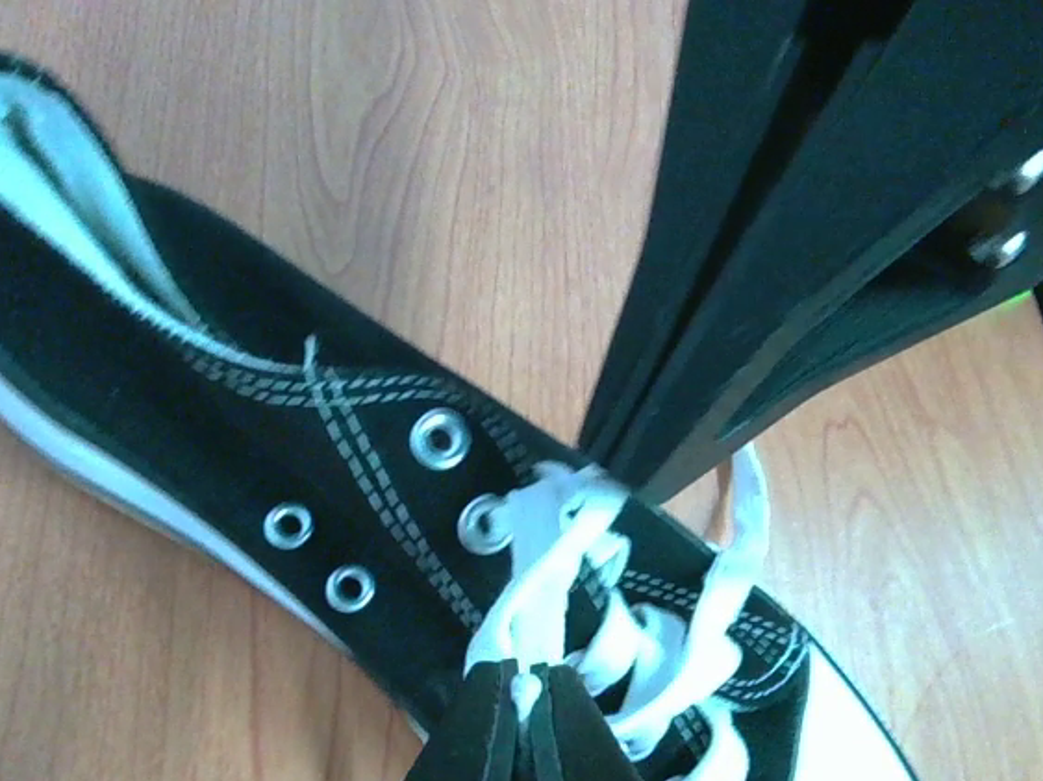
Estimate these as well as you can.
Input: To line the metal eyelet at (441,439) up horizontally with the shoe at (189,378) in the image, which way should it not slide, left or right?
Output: right
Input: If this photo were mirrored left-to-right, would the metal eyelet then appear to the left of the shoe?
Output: yes
